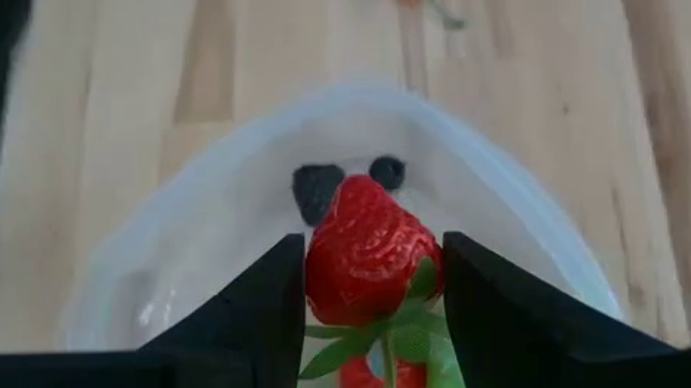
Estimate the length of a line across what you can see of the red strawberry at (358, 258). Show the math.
True size ≈ 2.4 cm
Endpoints: (322, 223), (401, 301)
Apparent size = √((401 − 322)² + (301 − 223)²) = 111 px
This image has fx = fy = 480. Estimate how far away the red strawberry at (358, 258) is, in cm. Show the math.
Distance from the camera = focal length × true size ÷ apparent size = 480 × 2.4 ÷ 111 = 10.4 cm
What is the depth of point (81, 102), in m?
0.255
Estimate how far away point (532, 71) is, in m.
0.213
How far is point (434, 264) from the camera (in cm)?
10.2
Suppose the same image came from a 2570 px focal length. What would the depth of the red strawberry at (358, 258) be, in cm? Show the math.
Distance from the camera = focal length × true size ÷ apparent size = 2570 × 2.4 ÷ 111 = 55.6 cm
